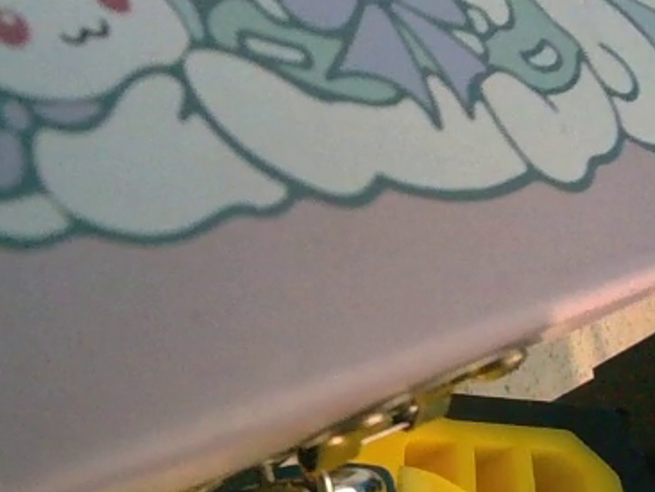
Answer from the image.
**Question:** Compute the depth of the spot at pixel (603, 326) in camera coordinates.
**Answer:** Looks like 41 centimeters.

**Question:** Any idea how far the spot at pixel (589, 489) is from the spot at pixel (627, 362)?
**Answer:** It's about 4 centimeters.

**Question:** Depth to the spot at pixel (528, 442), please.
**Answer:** Approximately 14 centimeters.

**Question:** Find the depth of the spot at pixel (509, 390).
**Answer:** Roughly 32 centimeters from the viewpoint.

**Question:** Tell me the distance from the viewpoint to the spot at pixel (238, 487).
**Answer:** It's 7 centimeters away.

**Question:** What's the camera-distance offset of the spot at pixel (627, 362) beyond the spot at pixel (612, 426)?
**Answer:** Just about 2 centimeters.

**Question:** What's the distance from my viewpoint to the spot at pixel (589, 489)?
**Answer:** That's 13 centimeters.

